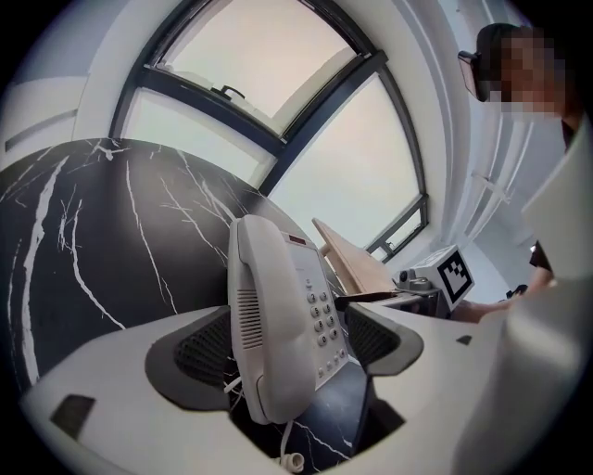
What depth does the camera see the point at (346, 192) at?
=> 1079 millimeters
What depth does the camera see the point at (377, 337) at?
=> 68 millimeters
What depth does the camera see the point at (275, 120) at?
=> 624 millimeters
